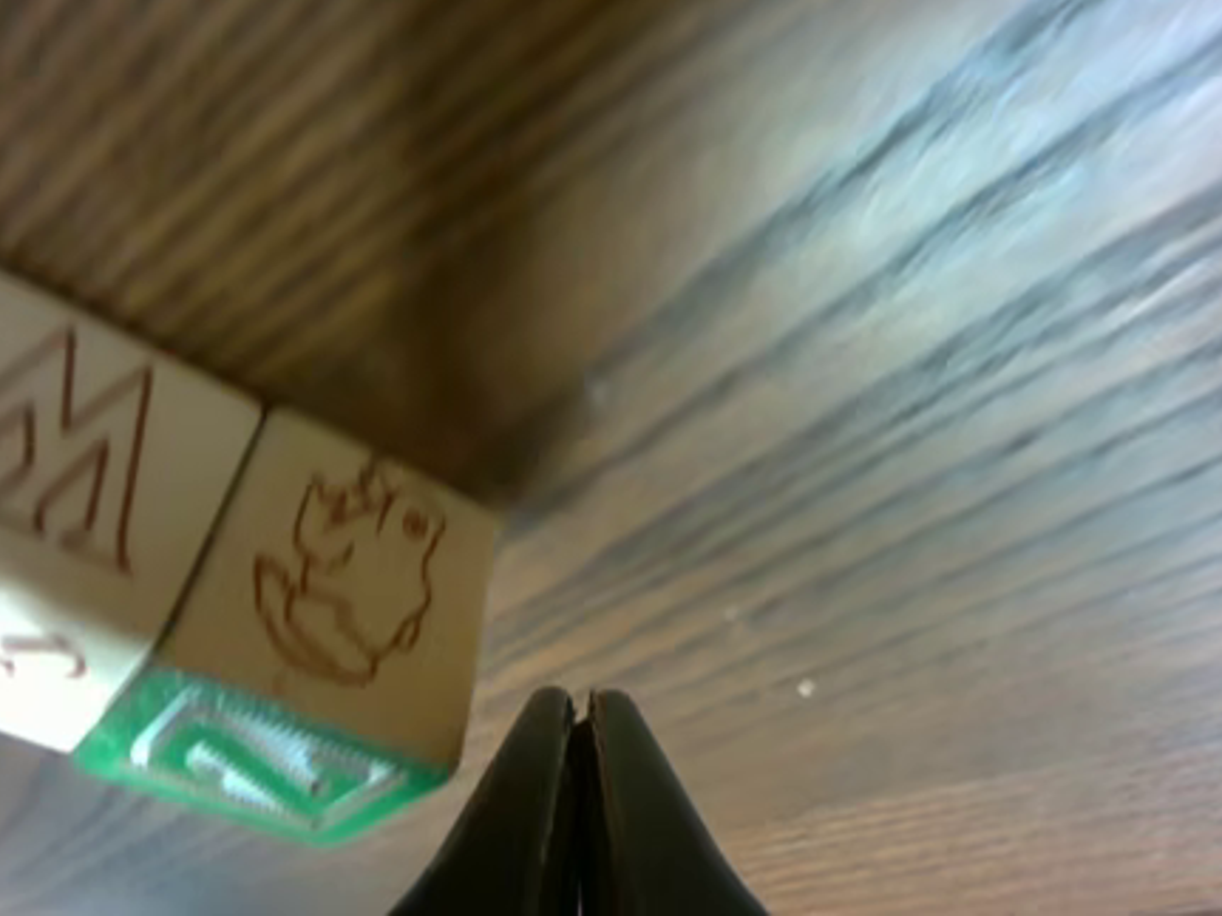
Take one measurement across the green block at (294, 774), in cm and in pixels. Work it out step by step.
True size ≈ 2.8 cm
Endpoints: (109, 713), (397, 809)
Size in the image = sqrt((397 - 109)^2 + (809 - 713)^2) = 304 px
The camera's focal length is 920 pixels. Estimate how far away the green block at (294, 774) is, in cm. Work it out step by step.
Depth = focal length * true size / size in the image = 920 * 2.8 / 304 = 8.5 cm
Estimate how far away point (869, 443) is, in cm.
9.5
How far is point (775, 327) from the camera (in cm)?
8.5
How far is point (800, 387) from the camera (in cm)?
9.0
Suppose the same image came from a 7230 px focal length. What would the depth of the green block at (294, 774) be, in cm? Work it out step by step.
Depth = focal length * true size / size in the image = 7230 * 2.8 / 304 = 66.6 cm
